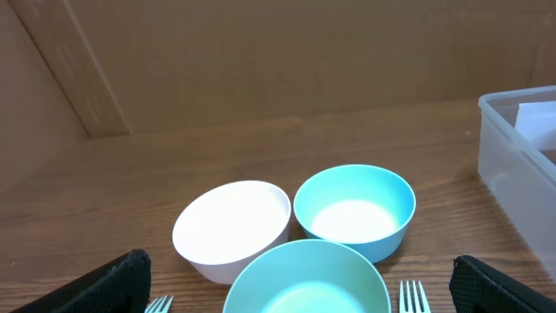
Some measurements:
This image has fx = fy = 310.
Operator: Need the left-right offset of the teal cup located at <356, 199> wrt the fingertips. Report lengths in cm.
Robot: Right 6.3 cm
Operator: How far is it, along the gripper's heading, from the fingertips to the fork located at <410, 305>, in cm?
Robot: 9.8 cm
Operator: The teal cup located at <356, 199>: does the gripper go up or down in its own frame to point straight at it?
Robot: Down
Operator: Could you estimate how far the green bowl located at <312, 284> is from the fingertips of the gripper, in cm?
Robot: 19.5 cm
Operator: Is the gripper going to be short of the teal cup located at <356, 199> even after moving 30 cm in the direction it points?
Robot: No
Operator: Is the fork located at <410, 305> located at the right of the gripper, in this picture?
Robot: Yes
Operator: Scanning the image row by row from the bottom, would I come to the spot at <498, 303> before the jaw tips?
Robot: Yes
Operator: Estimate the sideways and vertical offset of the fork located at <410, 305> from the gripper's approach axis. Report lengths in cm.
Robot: Right 8.7 cm, down 14.4 cm
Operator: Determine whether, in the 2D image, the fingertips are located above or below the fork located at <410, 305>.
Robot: Above
